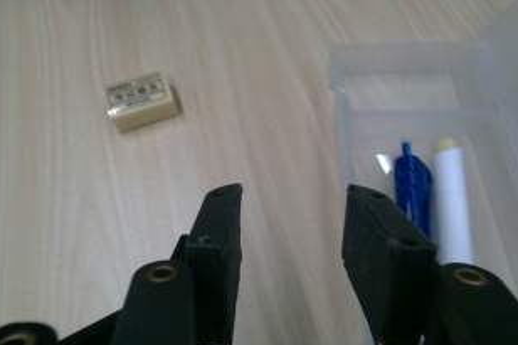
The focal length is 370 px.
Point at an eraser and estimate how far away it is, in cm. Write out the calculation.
Pixel: (142, 100)
Opposite edges: (108, 112), (170, 91)
Span in pixels = sqrt((170 - 108)^2 + (112 - 91)^2) = 65 px
Real span: about 3.2 cm
Distance = focal length * real span / span in pixels = 370 * 3.2 / 65 = 18.2 cm
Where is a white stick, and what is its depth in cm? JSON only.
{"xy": [451, 201], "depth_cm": 15.5}
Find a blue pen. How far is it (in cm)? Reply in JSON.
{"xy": [411, 182], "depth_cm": 16.0}
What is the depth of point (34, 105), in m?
0.196
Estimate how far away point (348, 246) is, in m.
0.101
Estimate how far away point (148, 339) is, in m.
0.054
